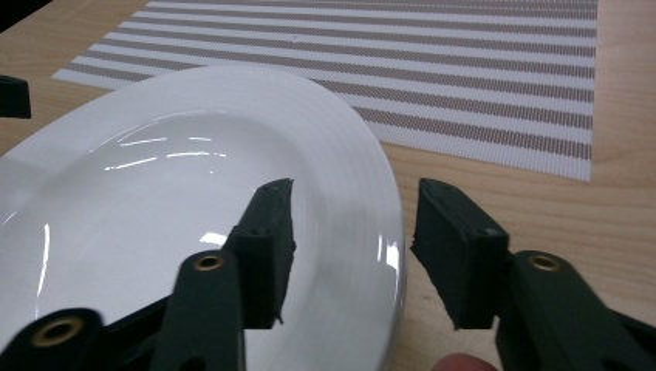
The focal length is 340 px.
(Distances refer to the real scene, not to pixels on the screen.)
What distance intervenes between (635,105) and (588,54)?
0.050 metres

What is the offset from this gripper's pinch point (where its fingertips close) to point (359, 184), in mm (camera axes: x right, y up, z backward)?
(4, 9, -17)

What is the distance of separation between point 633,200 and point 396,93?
13.8 centimetres

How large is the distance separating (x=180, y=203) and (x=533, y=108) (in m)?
0.209

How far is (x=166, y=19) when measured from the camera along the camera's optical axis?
369 millimetres

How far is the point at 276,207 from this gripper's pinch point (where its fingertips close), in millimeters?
36

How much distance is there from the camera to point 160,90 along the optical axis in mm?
185

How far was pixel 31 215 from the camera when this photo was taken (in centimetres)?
16.3

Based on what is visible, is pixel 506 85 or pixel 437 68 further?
pixel 437 68

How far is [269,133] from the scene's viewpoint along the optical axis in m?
0.163

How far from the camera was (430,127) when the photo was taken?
0.204 metres

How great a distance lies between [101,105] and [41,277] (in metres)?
0.093

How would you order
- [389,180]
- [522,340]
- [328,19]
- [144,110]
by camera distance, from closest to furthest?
[522,340], [389,180], [144,110], [328,19]

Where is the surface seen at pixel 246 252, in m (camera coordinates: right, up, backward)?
(-0.017, -0.014, -0.072)

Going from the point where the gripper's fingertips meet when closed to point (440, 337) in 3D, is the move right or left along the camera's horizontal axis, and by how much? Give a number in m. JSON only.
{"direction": "right", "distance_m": 0.038}

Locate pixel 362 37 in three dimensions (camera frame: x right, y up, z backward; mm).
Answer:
(30, 121, -273)

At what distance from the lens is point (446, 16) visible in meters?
0.271

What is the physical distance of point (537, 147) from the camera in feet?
0.599

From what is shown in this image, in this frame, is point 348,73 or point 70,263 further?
point 348,73

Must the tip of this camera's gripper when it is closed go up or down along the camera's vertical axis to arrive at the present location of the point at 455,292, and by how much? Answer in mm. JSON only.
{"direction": "down", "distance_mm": 17}

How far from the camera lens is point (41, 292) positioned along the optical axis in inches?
6.17

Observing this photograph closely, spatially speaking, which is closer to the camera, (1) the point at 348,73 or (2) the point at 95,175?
(2) the point at 95,175

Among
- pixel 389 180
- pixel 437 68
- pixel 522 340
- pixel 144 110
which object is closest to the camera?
pixel 522 340

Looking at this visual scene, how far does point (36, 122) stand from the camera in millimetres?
297

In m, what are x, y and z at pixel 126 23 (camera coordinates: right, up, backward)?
(-0.232, 0.188, -0.386)

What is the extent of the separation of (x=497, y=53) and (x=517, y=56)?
0.043ft

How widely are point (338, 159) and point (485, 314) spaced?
3.20 inches
